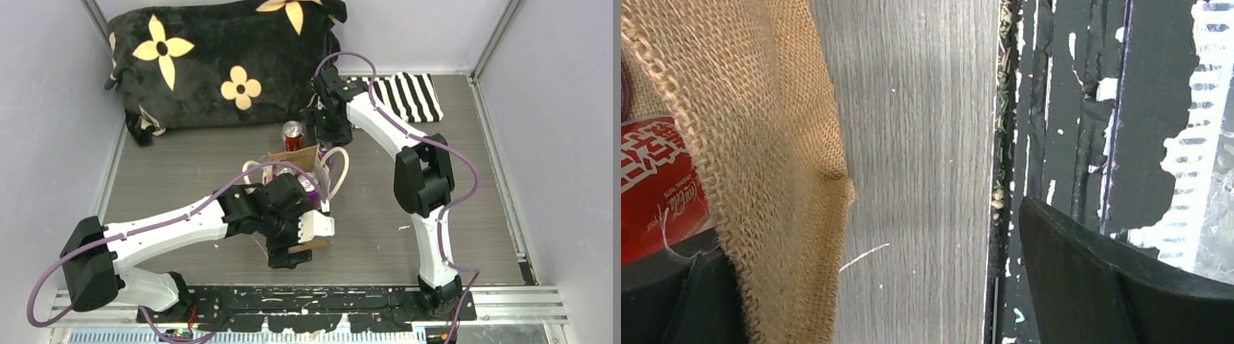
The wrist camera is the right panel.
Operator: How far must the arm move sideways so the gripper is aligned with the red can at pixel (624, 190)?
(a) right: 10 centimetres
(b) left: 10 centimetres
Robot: b
